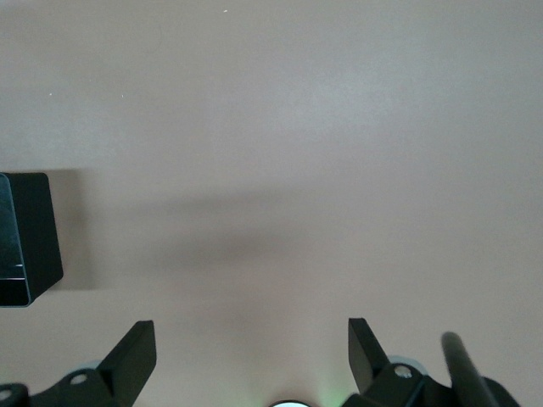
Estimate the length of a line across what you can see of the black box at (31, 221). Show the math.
Real size ≈ 23.2 cm
Edge pixels: (31, 173), (31, 303)
Size in the image = 303 - 173 = 130 px
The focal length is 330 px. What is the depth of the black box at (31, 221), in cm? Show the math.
Depth = focal length * real size / size in the image = 330 * 23.2 / 130 = 58.9 cm
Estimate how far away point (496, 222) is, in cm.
60.7
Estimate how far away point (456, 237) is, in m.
0.616
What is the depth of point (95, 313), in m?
0.692
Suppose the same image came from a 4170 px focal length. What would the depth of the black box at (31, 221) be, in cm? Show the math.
Depth = focal length * real size / size in the image = 4170 * 23.2 / 130 = 744.2 cm
